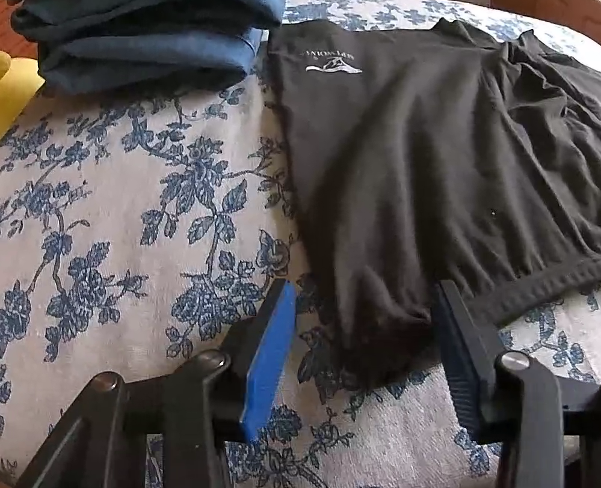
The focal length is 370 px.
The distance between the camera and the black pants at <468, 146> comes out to 0.176 meters.
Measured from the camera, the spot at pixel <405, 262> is 0.137 meters away.
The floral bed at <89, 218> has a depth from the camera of 0.155 meters.
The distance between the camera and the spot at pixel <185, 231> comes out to 0.151 meters.
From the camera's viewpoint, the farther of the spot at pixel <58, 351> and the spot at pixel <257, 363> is the spot at pixel <58, 351>.
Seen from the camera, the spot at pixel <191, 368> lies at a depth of 0.077 meters.
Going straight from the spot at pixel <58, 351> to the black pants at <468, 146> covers 0.213 meters.
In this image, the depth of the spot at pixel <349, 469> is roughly 0.097 meters.
